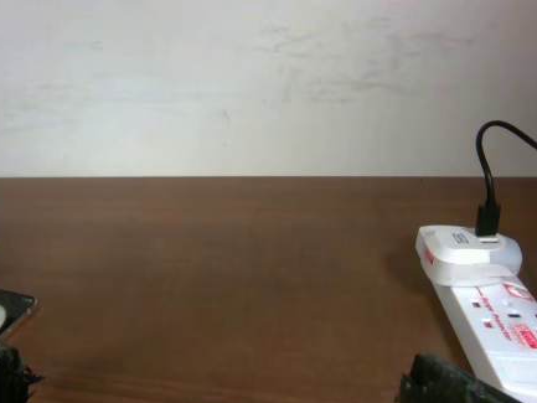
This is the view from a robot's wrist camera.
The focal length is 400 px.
To reach the black plug, the hand has to go right.
The approach depth from the fingertips to the black plug is about twenty-three centimetres.
